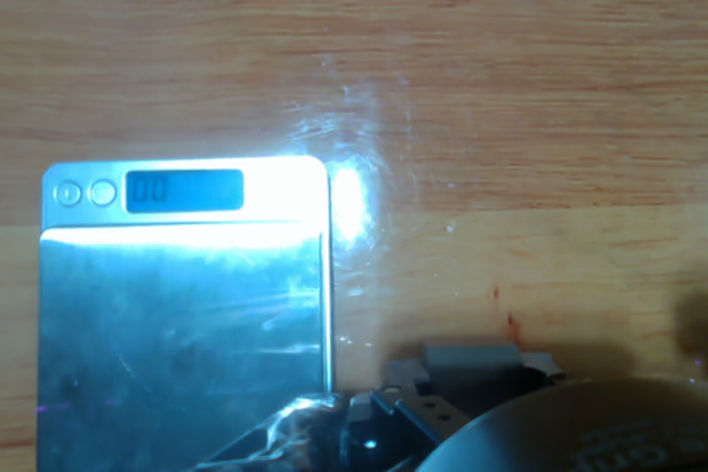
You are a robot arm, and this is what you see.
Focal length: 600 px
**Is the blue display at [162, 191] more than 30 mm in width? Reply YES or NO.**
NO.

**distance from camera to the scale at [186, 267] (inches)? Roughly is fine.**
The depth is 9 in.

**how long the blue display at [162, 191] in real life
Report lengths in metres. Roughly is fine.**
Approximately 0.04 m.

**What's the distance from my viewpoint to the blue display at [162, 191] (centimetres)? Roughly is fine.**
The blue display at [162, 191] sits about 22 cm away.

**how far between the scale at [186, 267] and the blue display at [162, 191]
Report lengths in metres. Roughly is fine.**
It's about 0.03 m.

